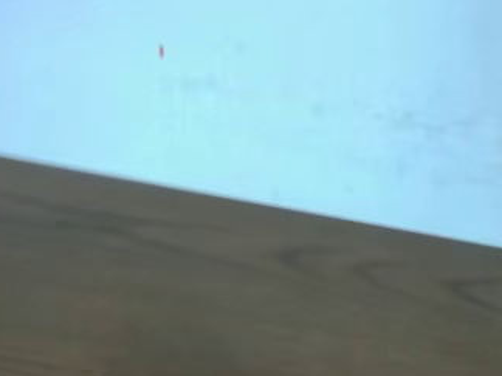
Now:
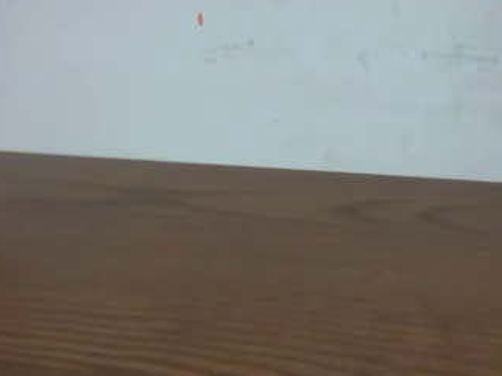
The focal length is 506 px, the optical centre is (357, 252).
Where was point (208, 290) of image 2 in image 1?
[145, 341]
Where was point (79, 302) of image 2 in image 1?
[17, 346]
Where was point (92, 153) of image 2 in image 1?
[37, 159]
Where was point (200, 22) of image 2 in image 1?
[162, 51]
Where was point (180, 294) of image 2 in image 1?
[117, 344]
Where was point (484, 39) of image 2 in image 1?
[433, 110]
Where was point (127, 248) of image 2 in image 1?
[68, 283]
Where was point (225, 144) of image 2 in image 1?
[175, 168]
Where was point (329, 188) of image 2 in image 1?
[272, 226]
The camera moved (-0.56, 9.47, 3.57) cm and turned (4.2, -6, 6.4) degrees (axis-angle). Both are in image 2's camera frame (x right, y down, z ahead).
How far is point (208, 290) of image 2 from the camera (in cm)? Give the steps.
In image 1: (145, 341)
Lens distortion: small
With the camera's turn undone = (145, 341) rotated by (-4.2, 6, -6.4) degrees = (215, 396)
Disparity in y = 396 − 290 = 106 px
Pixels from centre = 396 − 252 = 144 px
Depth = (focal length × move down − pixels from centre × move ahead) ÷ disparity = (506 × 9.47 − 144 × 3.57) ÷ 106 = (4791.82 − 514.08) ÷ 106 = 4277.74 ÷ 106 = 40.4 cm
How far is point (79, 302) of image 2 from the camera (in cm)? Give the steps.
In image 1: (17, 346)
Lens distortion: small
With the camera's turn undone = (17, 346) rotated by (-4.2, 6, -6.4) degrees = (97, 411)
Disparity in y = 411 − 302 = 109 px
Pixels from centre = 411 − 252 = 159 px
Depth = (focal length × move down − pixels from centre × move ahead) ÷ disparity = (506 × 9.47 − 159 × 3.57) ÷ 109 = (4791.82 − 567.63) ÷ 109 = 4224.19 ÷ 109 = 38.8 cm
